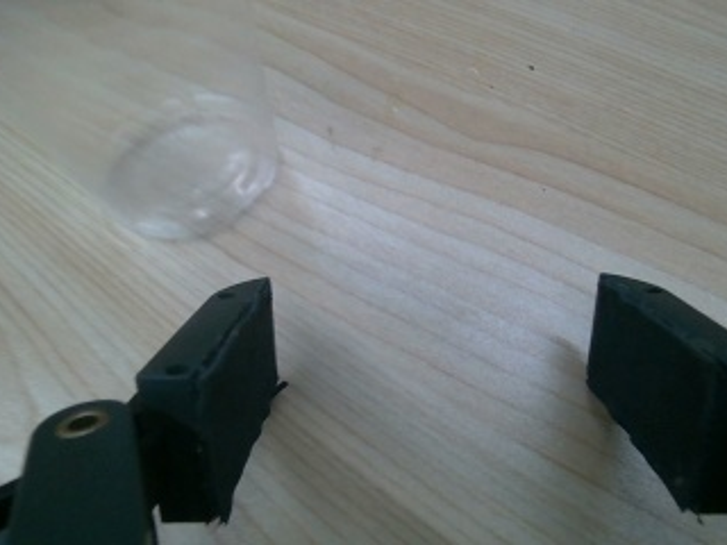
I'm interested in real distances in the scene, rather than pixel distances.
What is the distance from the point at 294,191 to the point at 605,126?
0.091 meters

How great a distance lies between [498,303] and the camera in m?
0.113

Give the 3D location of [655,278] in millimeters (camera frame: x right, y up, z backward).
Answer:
(70, -1, -113)

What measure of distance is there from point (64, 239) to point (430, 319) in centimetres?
9.6

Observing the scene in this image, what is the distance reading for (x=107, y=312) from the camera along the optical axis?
12.0 centimetres

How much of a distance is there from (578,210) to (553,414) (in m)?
0.055

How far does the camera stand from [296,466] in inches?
3.89

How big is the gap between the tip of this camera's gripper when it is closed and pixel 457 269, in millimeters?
12

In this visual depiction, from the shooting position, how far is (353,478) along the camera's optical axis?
0.097m

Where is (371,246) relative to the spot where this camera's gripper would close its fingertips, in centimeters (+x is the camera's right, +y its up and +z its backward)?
(-1.3, 1.3, -1.2)

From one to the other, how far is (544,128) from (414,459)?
0.325ft

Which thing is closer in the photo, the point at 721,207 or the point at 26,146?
the point at 721,207

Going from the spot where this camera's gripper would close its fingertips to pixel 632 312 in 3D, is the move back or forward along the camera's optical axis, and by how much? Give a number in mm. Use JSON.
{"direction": "back", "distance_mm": 38}

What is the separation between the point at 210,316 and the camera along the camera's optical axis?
0.077 metres

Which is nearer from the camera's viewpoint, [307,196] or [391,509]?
[391,509]

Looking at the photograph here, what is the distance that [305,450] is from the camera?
3.94 inches

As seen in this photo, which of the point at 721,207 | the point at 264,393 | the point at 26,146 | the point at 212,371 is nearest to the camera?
the point at 212,371

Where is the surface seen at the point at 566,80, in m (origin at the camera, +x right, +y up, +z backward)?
(0.063, 0.060, -0.149)

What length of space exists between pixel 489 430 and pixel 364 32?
0.135 meters

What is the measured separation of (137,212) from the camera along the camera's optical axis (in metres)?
0.131

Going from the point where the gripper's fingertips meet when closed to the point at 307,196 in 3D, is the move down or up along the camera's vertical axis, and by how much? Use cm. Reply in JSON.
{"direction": "up", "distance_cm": 2.7}

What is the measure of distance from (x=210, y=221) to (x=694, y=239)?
0.122 meters

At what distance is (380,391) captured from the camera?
0.105m

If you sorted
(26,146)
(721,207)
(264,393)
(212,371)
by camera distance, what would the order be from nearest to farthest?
(212,371) < (264,393) < (721,207) < (26,146)

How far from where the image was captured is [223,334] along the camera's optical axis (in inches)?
2.79

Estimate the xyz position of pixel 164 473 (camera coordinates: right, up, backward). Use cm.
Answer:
(-2.5, -2.5, -6.3)

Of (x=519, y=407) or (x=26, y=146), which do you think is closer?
(x=519, y=407)
